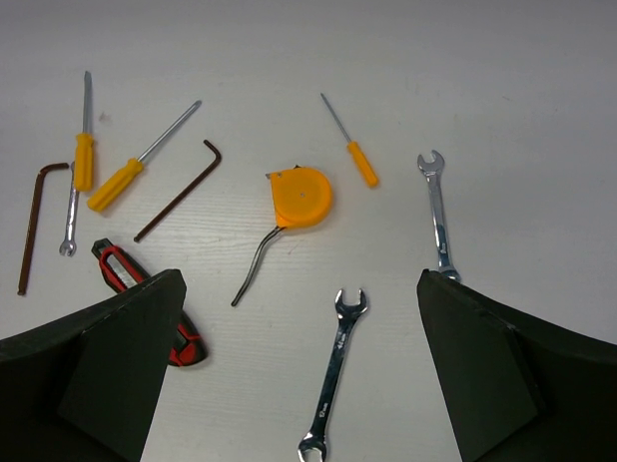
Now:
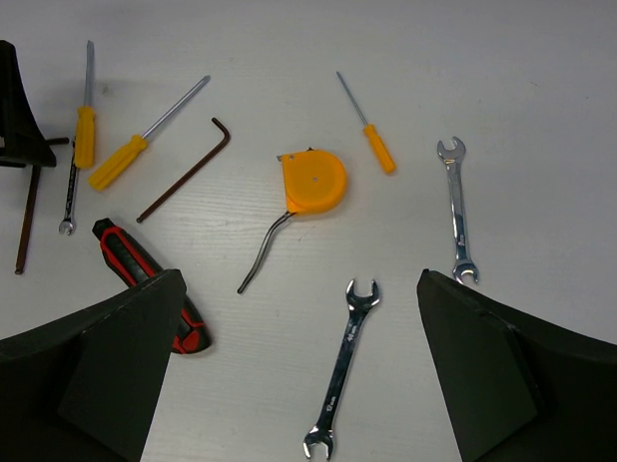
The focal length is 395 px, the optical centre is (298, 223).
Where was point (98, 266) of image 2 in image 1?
[97, 285]
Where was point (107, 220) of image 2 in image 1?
[105, 240]
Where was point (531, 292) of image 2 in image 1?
[512, 296]
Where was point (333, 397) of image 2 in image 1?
[326, 403]
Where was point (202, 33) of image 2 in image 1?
[193, 61]
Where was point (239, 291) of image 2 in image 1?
[232, 304]
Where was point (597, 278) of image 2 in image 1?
[573, 280]
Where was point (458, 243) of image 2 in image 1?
[440, 251]
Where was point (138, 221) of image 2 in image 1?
[135, 240]
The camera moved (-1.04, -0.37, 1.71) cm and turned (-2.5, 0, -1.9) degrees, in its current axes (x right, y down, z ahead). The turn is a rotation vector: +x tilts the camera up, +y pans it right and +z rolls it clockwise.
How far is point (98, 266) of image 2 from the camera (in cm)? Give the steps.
Same point in image 1: (97, 285)
Lens distortion: small
With the camera's turn undone = (97, 285) rotated by (2.5, 0, 1.9) degrees = (96, 261)
Parallax in y = 261 - 266 = -5 px, too small to triangulate
Depth ~ 37.2 cm
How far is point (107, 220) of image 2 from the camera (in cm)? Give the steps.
Same point in image 1: (105, 240)
Lens distortion: small
With the camera's turn undone = (105, 240) rotated by (2.5, 0, 1.9) degrees = (105, 216)
Parallax in y = 216 - 220 = -4 px, too small to triangulate
Depth ~ 37.0 cm
